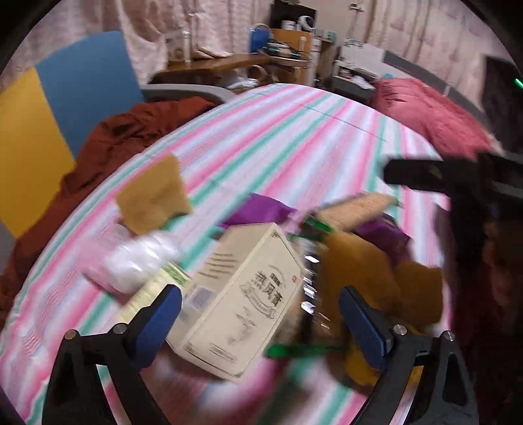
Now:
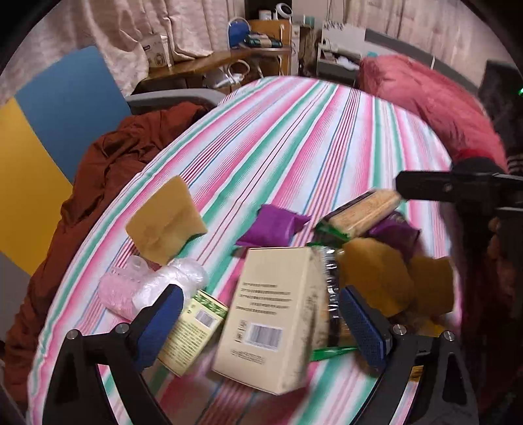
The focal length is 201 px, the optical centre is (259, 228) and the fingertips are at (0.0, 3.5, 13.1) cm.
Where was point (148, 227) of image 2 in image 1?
[134, 197]
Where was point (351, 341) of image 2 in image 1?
[327, 340]
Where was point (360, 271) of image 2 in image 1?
[343, 267]
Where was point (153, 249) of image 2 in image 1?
[136, 219]
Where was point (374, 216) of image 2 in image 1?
[363, 215]
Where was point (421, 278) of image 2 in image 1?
[408, 285]
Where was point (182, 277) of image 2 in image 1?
[158, 248]
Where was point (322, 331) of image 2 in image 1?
[292, 325]
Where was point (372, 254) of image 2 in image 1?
[357, 251]
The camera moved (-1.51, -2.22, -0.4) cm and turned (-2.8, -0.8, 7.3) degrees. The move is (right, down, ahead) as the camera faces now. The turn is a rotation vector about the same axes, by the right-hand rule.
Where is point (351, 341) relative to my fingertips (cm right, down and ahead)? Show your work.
In image 1: (327, 340)
Lens distortion: too large to triangulate
Estimated depth ≈ 13.5 cm
Right of the camera ≈ 7.6 cm
Down from the camera ≈ 9.4 cm
From the fingertips = (right, down, depth) - fingertips = (7.6, 9.4, 13.5) - (0.0, 3.5, 13.1) = (7.6, 5.9, 0.4) cm
Between the fingers? no
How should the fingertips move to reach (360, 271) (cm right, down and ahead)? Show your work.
In image 1: (343, 267)
Lens distortion: too large to triangulate
Estimated depth ≈ 14.6 cm
Right of the camera ≈ 8.2 cm
Down from the camera ≈ 3.5 cm
From the fingertips = (right, down, depth) - fingertips = (8.2, 3.5, 14.6) - (0.0, 3.5, 13.1) = (8.2, 0.0, 1.5) cm
Between the fingers? no
